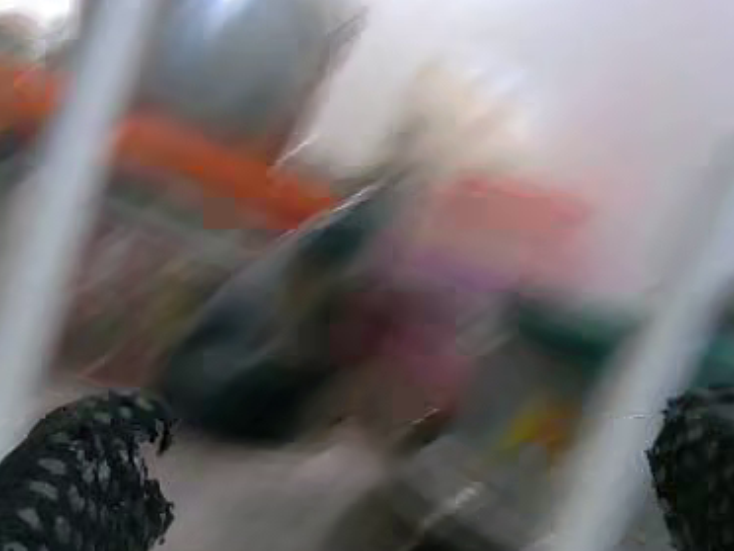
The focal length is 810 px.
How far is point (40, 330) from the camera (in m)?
0.429
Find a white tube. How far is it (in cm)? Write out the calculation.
Location: (24, 309)
Endpoints: (15, 206), (87, 228)
Size in the image = √((87 − 15)² + (228 − 206)²) = 75 px
Actual size ≈ 3.7 cm
Depth = focal length × actual size / size in the image = 810 × 3.7 / 75 = 40.0 cm
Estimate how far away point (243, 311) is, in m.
0.830
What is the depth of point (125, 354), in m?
0.821
